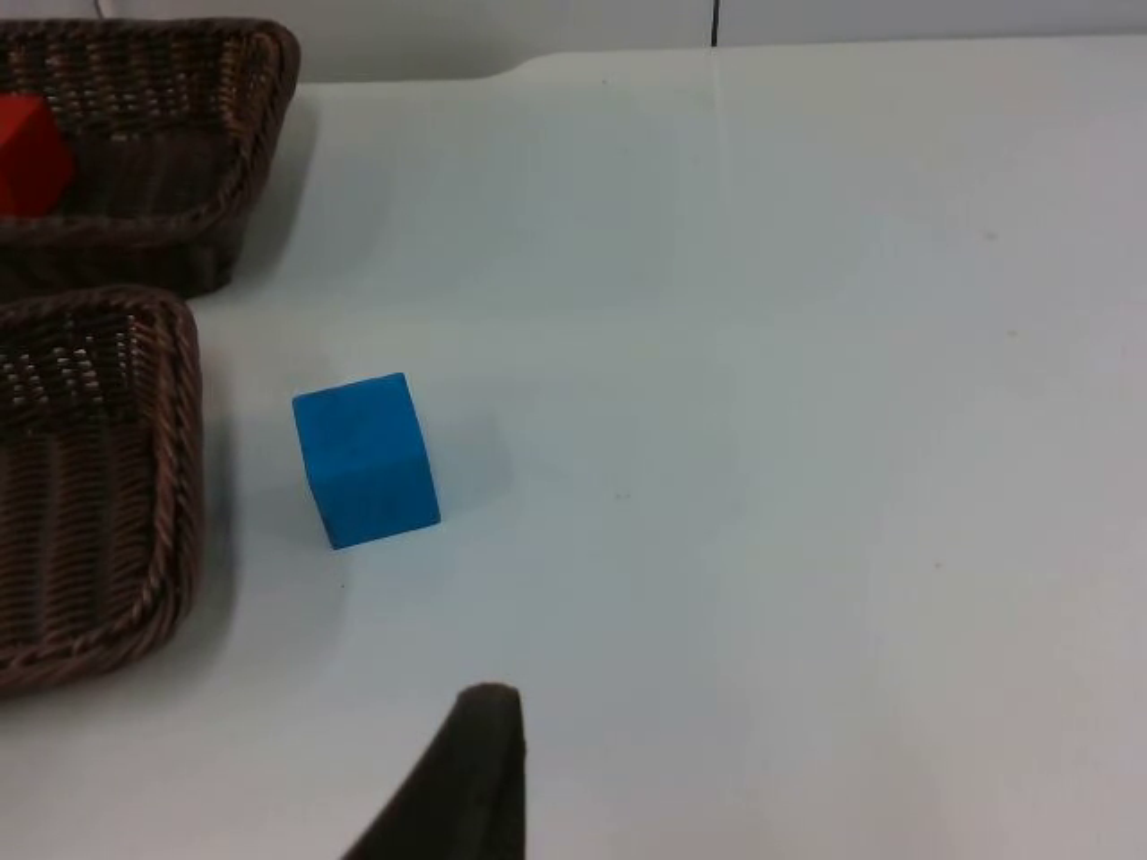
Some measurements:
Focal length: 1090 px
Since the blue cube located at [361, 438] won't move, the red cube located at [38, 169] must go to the right in the image to meet it.
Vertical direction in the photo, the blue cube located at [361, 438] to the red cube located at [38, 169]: up.
